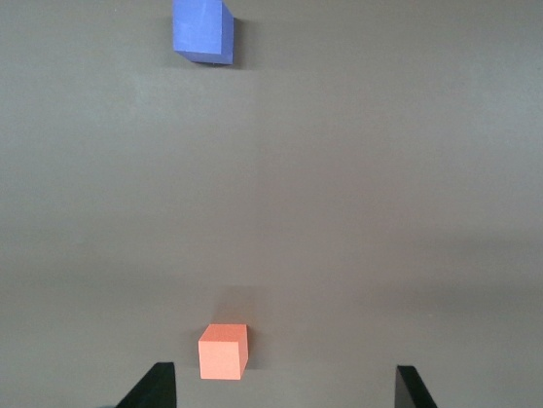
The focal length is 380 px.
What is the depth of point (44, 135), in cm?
54.3
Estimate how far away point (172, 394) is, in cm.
15.5
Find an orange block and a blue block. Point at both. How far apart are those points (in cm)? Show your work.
Orange block: at (224, 345), depth ≈ 55.3 cm
Blue block: at (201, 21), depth ≈ 45.0 cm
Gap across the image ≈ 41.9 cm
Depth gap = 55.3 - 45.0 = 10.3 cm
Straight-line distance = √(gap across the image² + depth gap²) = √(41.9² + 10.3²) = 43.1 cm
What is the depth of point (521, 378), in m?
0.617
